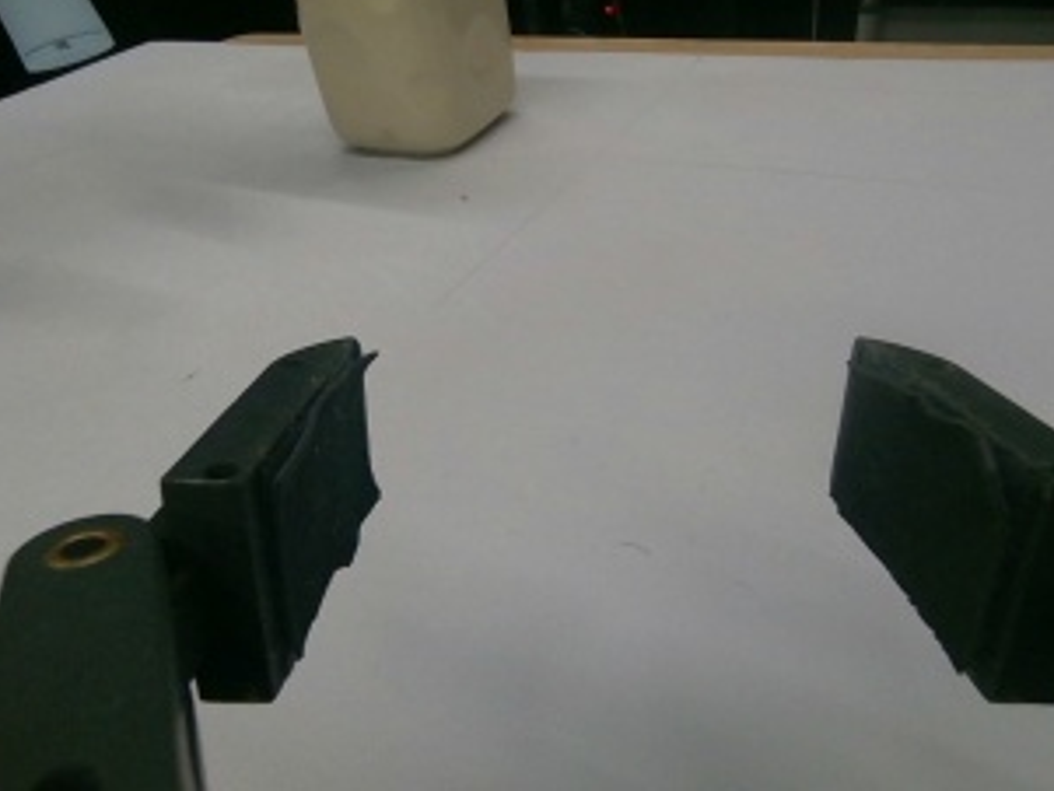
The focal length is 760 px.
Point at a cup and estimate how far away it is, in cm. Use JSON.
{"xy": [404, 40], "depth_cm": 32.8}
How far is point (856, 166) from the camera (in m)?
0.30
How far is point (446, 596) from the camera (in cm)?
16.8
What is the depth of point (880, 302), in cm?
23.0
